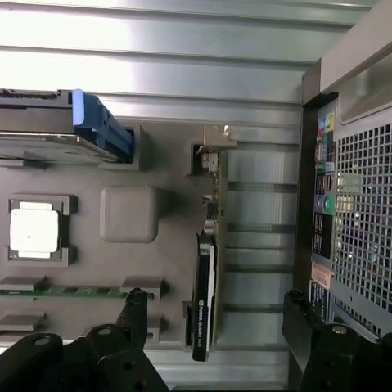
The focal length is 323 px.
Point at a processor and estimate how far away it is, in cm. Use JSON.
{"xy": [34, 230], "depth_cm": 28.4}
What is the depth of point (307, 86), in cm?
28.6
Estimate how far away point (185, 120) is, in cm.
31.0
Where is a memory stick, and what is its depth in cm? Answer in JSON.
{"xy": [64, 290], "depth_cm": 29.1}
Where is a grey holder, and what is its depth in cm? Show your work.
Position in the image: (129, 214)
Edge pixels: (100, 214), (156, 214)
Size in pixels = 156 - 100 = 56 px
True size: about 2.9 cm
Depth = focal length * true size / size in pixels = 323 * 2.9 / 56 = 16.7 cm
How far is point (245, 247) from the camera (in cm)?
31.6
